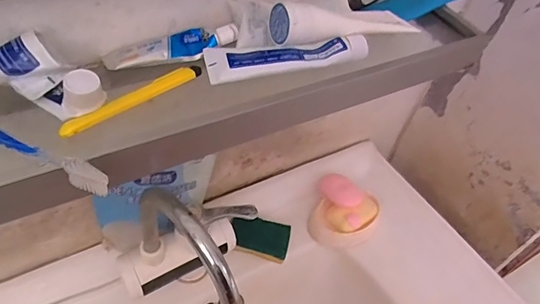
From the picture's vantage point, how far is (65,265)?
0.581 m

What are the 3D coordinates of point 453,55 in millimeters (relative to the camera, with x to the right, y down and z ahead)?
(224, -117, 514)

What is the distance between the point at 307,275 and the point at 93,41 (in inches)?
18.98

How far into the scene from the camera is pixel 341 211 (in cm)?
67.0

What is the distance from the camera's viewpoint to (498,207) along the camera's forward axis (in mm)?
713

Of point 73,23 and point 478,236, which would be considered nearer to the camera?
point 73,23

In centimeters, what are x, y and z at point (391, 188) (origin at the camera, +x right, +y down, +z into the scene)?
(21.1, 6.4, 72.9)

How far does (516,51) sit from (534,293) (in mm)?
1207

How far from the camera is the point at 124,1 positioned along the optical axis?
0.366m

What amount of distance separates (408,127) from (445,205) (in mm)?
165

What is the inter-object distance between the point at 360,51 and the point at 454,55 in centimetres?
16.2

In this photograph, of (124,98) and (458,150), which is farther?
(458,150)

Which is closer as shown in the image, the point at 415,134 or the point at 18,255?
the point at 18,255

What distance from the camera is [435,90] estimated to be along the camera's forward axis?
0.748 m

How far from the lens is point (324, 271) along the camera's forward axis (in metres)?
0.676

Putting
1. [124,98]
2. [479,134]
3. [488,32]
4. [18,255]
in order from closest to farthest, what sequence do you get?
[124,98], [18,255], [488,32], [479,134]

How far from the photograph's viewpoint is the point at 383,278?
25.22 inches

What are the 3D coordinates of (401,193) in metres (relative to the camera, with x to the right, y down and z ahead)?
(0.226, 0.071, 0.723)

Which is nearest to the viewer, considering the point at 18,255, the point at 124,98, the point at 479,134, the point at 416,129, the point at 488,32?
the point at 124,98

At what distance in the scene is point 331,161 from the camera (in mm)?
816

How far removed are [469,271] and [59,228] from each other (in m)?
0.590

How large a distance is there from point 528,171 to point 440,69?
262mm

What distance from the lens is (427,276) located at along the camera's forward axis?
0.641 meters
